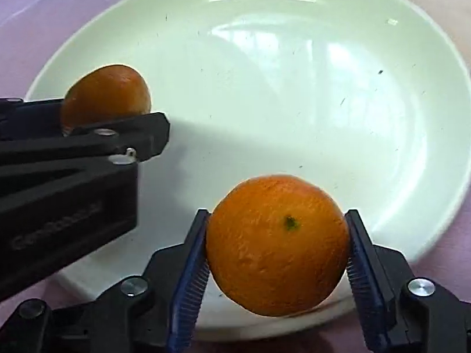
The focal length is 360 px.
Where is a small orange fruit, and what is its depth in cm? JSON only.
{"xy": [275, 235], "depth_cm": 9.3}
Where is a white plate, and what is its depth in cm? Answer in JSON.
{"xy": [314, 75], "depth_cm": 21.5}
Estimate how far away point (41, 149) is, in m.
0.078
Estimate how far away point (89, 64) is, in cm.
22.2
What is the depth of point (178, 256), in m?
0.089
